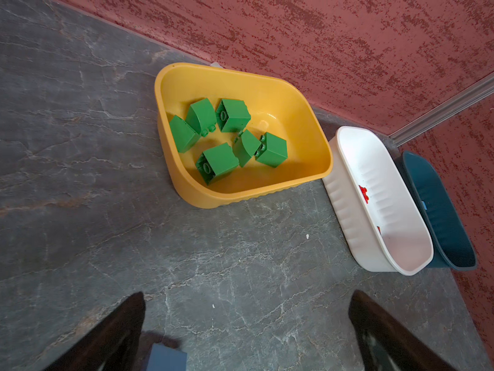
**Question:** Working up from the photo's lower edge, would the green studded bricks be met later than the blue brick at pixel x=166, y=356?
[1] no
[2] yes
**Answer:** 2

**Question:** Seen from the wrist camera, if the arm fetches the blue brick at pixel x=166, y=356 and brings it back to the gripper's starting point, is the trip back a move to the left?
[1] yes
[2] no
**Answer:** 2

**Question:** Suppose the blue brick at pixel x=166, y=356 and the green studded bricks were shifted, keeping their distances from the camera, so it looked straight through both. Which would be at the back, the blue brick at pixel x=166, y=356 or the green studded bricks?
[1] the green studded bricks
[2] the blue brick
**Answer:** 1

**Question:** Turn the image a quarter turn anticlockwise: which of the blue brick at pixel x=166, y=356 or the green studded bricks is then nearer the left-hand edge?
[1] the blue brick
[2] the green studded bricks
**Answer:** 2

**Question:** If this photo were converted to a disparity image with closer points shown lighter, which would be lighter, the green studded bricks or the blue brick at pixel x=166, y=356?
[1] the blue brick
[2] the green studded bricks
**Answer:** 1

